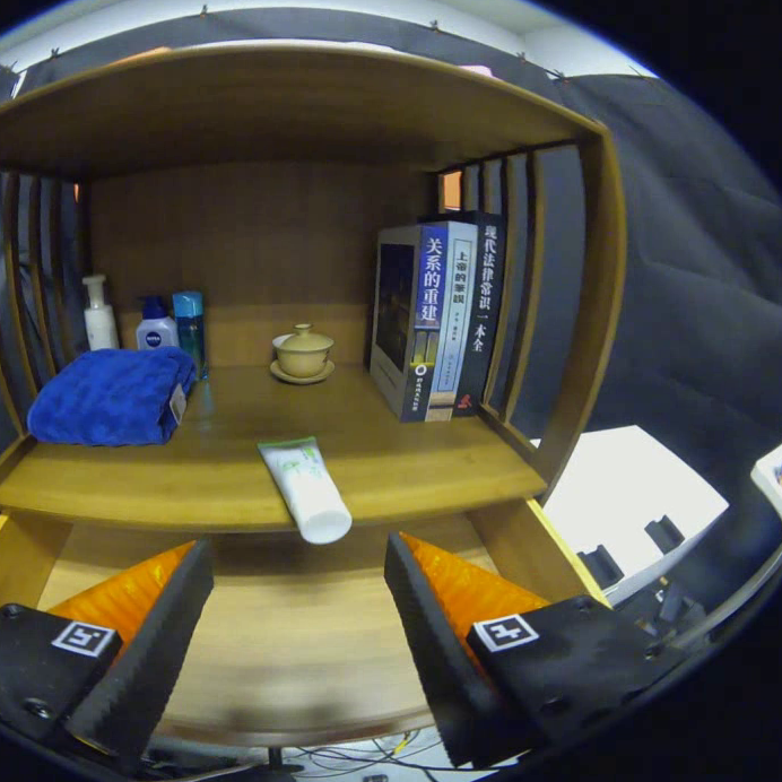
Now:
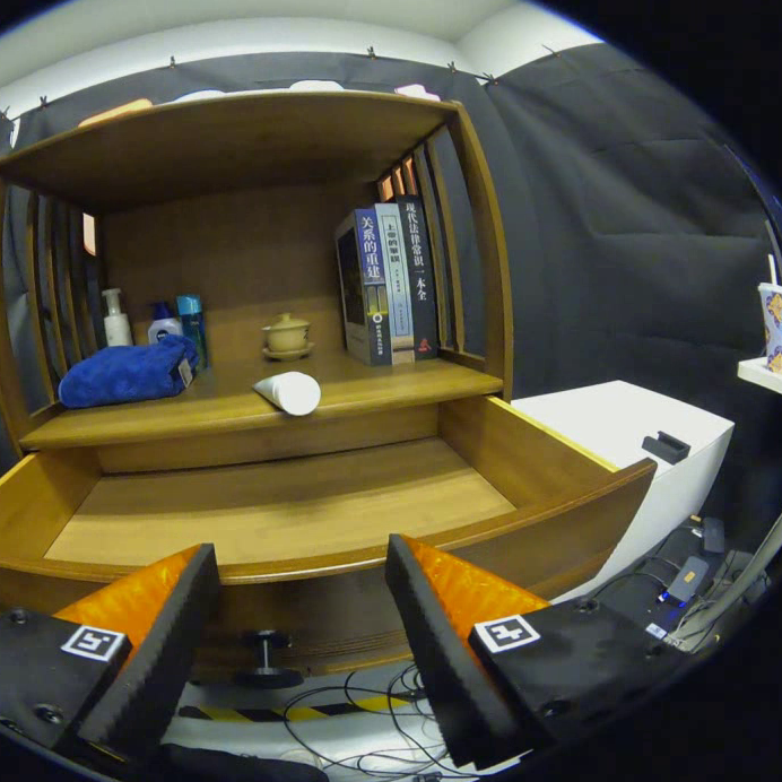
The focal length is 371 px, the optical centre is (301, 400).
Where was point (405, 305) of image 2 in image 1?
[456, 357]
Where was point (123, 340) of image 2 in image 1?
[107, 341]
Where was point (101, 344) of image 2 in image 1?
[80, 344]
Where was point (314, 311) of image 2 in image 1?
[337, 320]
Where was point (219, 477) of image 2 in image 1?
hidden
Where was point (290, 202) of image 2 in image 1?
[329, 183]
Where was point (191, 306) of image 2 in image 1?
[190, 307]
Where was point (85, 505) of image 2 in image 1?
[66, 549]
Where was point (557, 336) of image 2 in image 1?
hidden
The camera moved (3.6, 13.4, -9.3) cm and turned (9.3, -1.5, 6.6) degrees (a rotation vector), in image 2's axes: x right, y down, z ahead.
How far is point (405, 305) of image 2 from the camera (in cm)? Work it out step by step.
Same point in image 1: (456, 357)
Lens distortion: too large to triangulate
Depth by eye ≈ 47.6 cm
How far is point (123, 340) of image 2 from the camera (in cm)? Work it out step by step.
Same point in image 1: (107, 341)
Lens distortion: too large to triangulate
Depth by eye ≈ 60.7 cm
